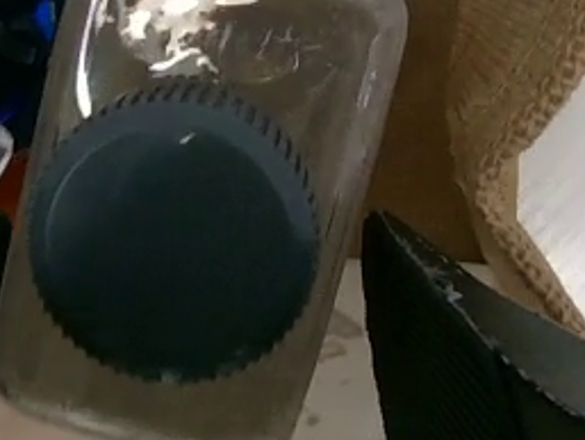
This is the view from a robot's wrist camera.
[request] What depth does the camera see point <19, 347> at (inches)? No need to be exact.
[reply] 5in
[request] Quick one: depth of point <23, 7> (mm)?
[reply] 133mm
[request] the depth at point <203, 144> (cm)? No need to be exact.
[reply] 10cm
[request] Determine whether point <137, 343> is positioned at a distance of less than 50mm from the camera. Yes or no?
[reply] No
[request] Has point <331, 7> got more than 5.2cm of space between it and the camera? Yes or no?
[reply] Yes
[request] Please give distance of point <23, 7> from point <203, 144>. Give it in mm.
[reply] 54mm
